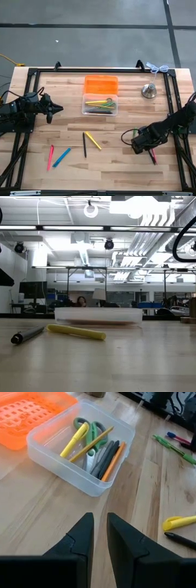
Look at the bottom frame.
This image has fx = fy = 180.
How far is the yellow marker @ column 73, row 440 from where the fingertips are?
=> 22.0cm
